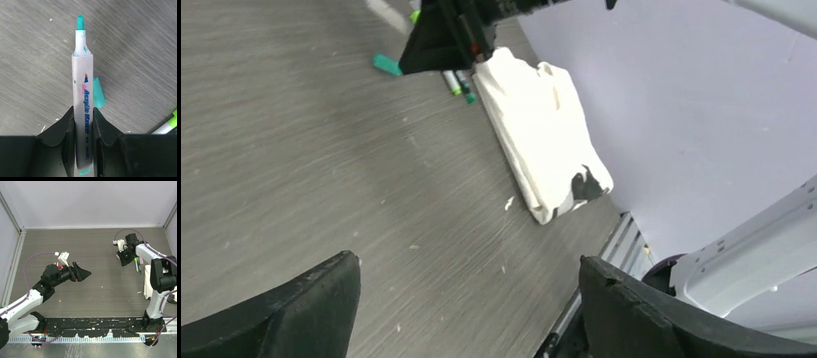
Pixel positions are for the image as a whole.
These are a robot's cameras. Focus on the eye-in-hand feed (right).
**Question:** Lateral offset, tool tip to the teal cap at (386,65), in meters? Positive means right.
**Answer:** -0.09

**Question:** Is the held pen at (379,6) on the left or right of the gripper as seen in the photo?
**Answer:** left

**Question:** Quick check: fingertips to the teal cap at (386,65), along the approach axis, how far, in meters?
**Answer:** 0.31

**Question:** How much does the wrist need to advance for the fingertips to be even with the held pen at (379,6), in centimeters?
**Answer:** 39

